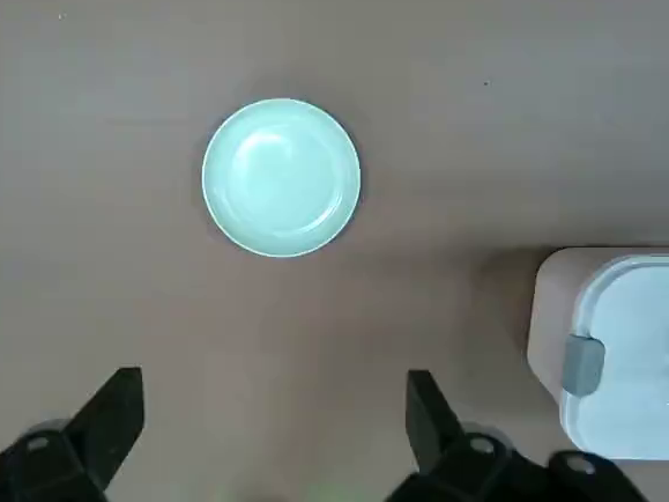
1. Forward gap along the gripper's axis between gripper tips and the plate located at [282, 167] (centimeters)? Format: JSON
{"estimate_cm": 43.3}
2. In the end effector's frame, what's the up/down move from the current aim to the plate located at [282, 167] (centimeters)? Format: JSON Use signs: + is down.
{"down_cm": -7.8}
